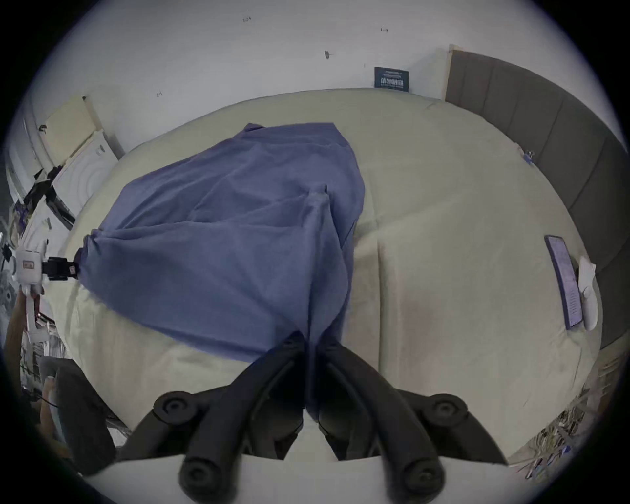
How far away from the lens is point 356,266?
0.537 feet

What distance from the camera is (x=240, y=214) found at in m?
0.203

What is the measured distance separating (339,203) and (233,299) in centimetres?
14.2

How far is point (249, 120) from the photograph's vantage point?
0.441 meters

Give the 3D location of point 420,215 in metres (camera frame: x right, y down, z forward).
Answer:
(0.117, -0.041, 0.184)

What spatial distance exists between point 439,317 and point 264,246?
17.2 centimetres

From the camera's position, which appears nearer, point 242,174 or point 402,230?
point 402,230

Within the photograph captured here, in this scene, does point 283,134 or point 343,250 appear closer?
point 343,250

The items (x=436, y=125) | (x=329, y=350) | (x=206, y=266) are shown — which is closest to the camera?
(x=329, y=350)

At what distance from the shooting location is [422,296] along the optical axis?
143mm

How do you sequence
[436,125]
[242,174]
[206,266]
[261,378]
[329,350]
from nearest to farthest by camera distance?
[261,378] → [329,350] → [206,266] → [242,174] → [436,125]

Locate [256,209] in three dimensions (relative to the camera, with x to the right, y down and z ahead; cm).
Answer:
(-6.6, -4.8, 19.9)

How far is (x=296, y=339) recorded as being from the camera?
96mm

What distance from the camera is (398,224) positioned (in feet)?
0.595

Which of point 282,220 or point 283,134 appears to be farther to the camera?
point 283,134

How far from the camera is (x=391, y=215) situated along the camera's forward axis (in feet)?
0.617

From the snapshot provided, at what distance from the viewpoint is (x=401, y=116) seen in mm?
350

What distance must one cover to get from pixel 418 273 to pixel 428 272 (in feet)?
0.034

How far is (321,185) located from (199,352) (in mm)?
216

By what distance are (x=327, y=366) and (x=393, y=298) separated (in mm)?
96

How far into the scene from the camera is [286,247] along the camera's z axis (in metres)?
0.167

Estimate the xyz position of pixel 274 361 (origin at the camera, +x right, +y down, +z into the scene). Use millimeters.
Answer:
(-18, 49, 74)

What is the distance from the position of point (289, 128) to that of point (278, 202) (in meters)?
0.179
